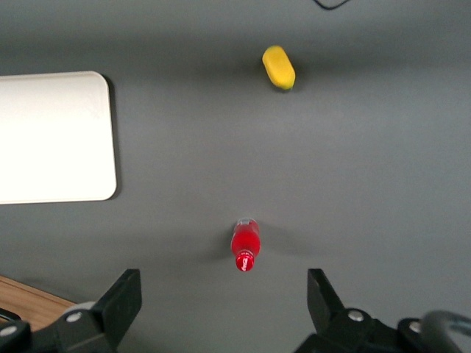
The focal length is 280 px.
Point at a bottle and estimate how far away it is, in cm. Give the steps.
Location: (246, 244)
Opposite edges: (231, 244), (260, 244)
Size in the image = 260 − 231 = 29 px
Physical size ≈ 5.4 cm
Distance = focal length × physical size ÷ size in the image = 280 × 5.4 ÷ 29 = 52.1 cm
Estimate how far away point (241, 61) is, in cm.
57.6
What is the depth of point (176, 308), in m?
0.625
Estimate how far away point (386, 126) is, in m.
0.582
